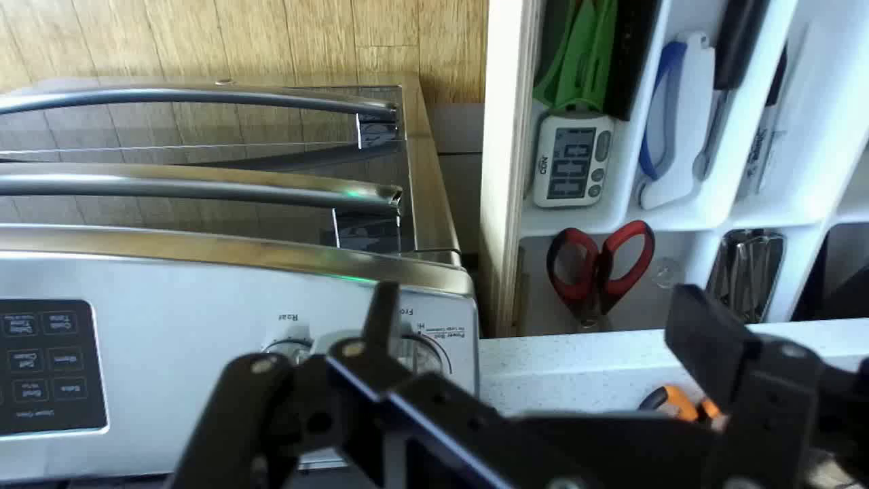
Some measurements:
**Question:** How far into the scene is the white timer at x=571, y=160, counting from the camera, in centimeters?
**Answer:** The depth is 41.8 cm.

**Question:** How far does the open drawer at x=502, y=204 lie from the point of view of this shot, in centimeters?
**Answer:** It's about 40.9 cm away.

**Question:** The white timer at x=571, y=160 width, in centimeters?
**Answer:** Maybe 6.1 cm.

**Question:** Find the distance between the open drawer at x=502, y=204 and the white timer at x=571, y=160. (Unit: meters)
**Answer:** Straight line: 0.071 m.

